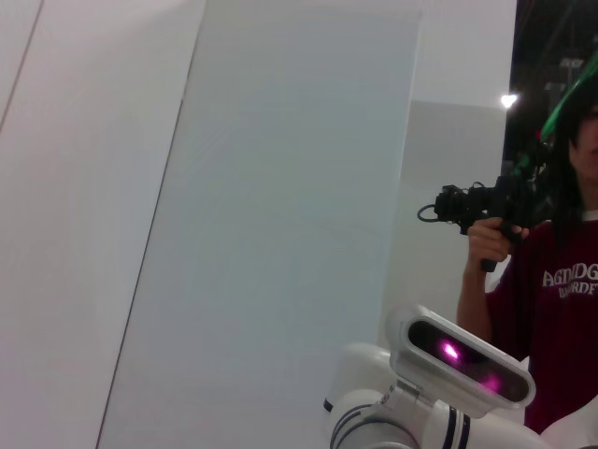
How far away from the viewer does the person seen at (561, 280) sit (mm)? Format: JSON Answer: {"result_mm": 911}
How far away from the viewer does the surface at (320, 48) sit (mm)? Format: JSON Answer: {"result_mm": 978}
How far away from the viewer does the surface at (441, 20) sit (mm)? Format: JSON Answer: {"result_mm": 2059}
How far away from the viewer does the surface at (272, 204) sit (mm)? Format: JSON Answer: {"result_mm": 908}
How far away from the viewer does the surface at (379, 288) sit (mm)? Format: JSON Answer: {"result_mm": 874}
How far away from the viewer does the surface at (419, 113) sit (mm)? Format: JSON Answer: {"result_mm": 2009}
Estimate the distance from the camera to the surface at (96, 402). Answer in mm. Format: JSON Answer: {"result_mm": 812}
